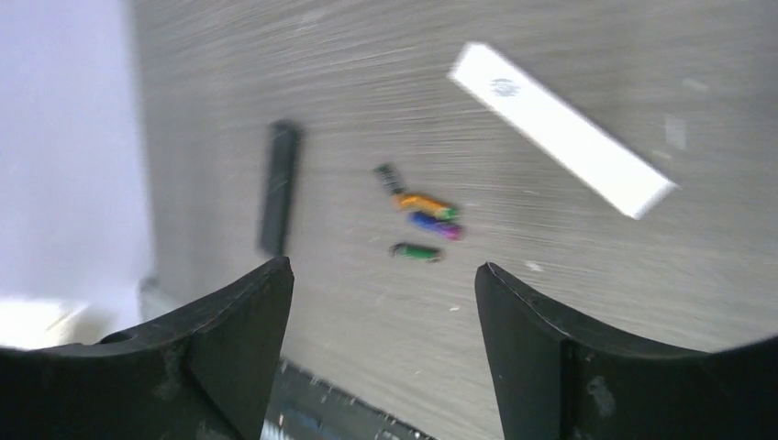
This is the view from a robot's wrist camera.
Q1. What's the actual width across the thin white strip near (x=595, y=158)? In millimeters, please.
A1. Approx. 30 millimeters

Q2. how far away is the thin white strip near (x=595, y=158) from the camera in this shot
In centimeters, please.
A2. Approx. 24.0 centimeters

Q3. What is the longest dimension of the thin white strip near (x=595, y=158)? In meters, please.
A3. Approx. 0.160 meters

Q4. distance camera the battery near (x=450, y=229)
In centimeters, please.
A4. Approx. 30.7 centimeters

